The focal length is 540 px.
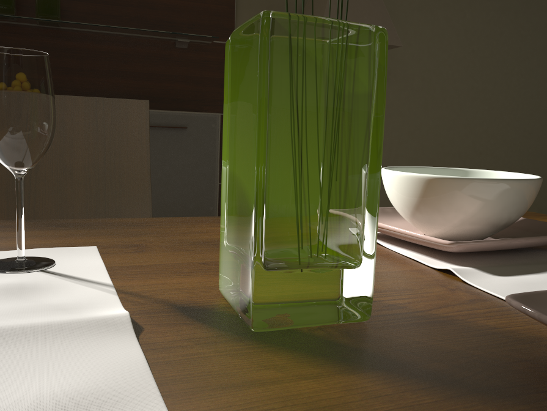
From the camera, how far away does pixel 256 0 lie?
317 centimetres

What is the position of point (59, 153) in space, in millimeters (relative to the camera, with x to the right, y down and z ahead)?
(-500, -121, 1276)

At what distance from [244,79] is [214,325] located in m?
0.20

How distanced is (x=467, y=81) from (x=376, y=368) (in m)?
3.73

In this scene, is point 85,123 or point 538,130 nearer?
point 85,123

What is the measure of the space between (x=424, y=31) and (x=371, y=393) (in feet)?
11.8

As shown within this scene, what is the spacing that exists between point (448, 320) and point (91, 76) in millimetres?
2774

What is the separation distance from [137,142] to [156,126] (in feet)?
4.53

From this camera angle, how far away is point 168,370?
37 cm

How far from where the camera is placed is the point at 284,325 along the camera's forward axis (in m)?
0.44

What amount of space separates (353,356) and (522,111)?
404 cm

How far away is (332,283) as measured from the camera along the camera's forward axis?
0.45 meters

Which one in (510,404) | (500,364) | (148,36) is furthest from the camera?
(148,36)

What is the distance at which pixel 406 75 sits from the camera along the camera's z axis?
3.58 metres

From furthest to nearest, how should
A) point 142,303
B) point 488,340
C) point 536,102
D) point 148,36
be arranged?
point 536,102, point 148,36, point 142,303, point 488,340

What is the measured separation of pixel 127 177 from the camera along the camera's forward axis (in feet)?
4.32

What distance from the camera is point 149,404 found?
314 mm

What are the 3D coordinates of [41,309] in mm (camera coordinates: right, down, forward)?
(-195, 87, 460)

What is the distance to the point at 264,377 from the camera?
1.18ft

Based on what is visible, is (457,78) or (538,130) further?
(538,130)

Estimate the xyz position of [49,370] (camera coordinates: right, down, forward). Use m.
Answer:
(-0.14, 0.11, 0.35)

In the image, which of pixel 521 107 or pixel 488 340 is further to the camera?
pixel 521 107

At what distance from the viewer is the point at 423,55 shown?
3.60m
